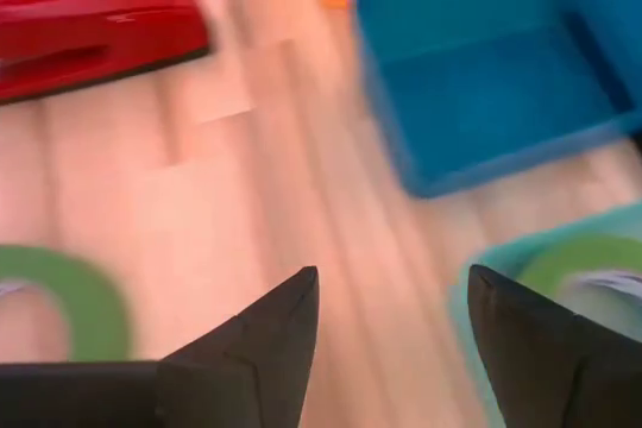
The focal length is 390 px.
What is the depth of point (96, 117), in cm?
26.3
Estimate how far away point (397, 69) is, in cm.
28.2
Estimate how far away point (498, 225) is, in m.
0.255
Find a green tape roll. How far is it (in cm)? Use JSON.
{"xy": [80, 285], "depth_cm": 22.5}
